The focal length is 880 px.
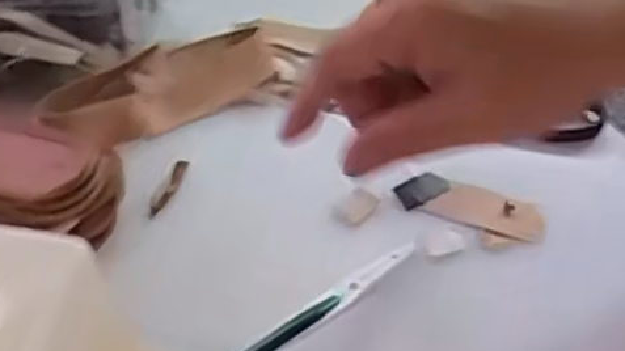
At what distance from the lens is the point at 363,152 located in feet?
1.237

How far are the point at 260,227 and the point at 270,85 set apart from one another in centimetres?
9.5

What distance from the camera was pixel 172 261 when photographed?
1.962ft

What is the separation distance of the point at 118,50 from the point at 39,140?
14.2cm

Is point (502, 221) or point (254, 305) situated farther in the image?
point (254, 305)

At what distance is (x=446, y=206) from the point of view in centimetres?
50.4

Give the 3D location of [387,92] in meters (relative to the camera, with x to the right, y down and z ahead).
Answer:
(0.033, -0.037, 0.393)

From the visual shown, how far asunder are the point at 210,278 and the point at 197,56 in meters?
0.151

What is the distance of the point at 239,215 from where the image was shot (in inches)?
23.14

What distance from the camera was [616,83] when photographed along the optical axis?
37.3cm

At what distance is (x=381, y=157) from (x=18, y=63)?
309 mm

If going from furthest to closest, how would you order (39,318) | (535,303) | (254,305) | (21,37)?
(254,305)
(21,37)
(535,303)
(39,318)

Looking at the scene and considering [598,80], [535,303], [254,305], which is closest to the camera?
[598,80]

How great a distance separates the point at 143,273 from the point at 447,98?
0.306 m

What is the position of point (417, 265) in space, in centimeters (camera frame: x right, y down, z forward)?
(5.3, 4.5, 46.2)

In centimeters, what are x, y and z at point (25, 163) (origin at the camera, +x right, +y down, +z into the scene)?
(-15.3, -0.7, 46.4)

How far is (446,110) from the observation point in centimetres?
36.7

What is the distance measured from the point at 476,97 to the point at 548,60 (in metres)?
0.034

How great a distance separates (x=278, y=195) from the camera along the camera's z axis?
58.2 cm

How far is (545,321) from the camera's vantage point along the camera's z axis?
45.7 centimetres

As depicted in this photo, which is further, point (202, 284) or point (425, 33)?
point (202, 284)

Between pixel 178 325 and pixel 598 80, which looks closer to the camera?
pixel 598 80

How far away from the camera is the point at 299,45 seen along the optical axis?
0.616m
